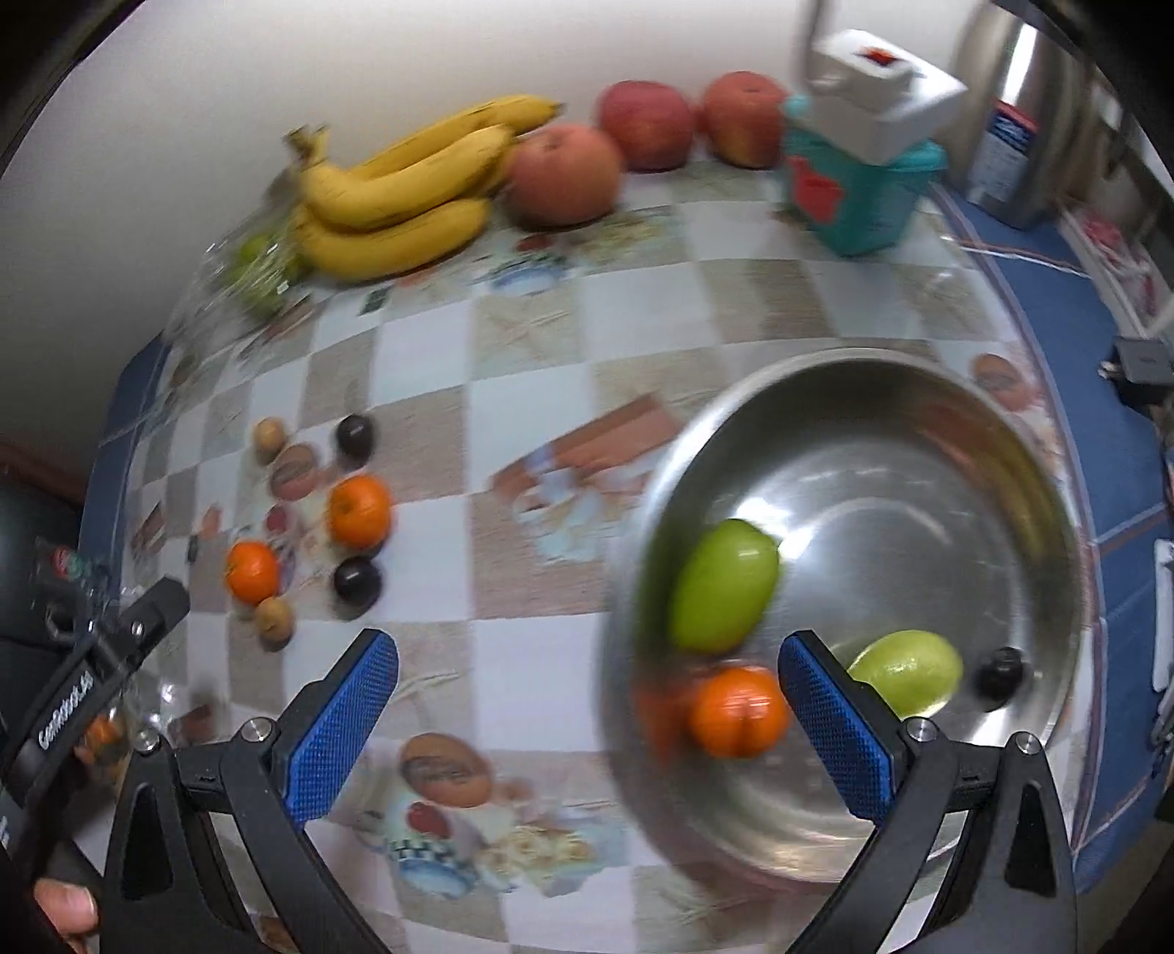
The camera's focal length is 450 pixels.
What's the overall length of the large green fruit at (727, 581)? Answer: 5.1 cm.
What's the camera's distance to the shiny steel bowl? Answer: 17.4 cm.
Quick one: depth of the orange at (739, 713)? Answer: 14.4 cm.
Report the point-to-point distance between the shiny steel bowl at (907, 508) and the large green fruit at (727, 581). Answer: 10.7 cm.
